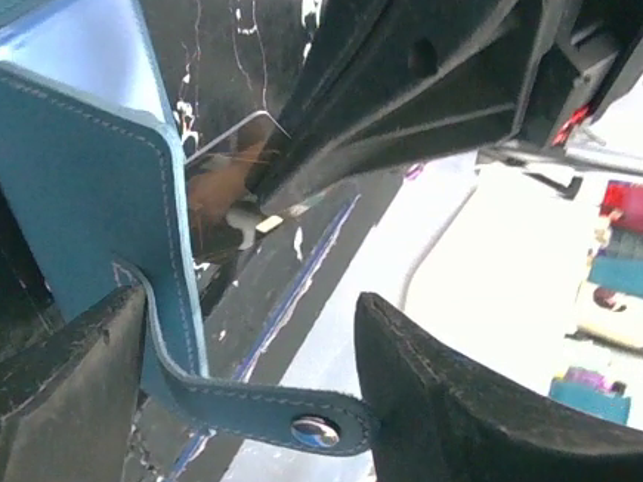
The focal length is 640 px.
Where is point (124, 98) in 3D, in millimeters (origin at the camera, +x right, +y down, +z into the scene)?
(-65, -47, 205)

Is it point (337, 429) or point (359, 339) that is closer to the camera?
point (337, 429)

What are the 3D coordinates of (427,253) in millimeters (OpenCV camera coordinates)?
(123, 14, 772)

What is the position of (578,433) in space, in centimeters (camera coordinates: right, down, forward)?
(2.6, 2.0, 6.9)

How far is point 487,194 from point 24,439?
3.148 feet

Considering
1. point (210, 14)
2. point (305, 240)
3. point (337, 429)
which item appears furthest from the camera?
point (305, 240)

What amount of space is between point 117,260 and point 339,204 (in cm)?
31.7

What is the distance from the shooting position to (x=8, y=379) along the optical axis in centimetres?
8.7

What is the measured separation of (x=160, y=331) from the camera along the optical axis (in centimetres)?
15.9

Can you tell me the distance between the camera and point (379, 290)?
2.039 ft

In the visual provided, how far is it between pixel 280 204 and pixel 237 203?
1.3 cm

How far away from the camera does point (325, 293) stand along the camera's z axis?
48.5 centimetres

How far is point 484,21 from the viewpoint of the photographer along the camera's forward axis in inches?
4.84

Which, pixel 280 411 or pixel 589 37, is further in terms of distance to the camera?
pixel 589 37

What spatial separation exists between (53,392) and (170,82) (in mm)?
189

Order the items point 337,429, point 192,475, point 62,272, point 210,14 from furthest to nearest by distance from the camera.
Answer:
point 192,475 → point 210,14 → point 62,272 → point 337,429

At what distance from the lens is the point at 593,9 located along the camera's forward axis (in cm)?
14.0

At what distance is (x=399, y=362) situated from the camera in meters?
0.10

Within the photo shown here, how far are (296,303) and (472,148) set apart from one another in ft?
0.84

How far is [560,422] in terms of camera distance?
0.07 meters

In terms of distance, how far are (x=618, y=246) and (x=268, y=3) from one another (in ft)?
10.74

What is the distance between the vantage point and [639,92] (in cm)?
44.2

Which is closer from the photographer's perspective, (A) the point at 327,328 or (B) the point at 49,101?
(B) the point at 49,101
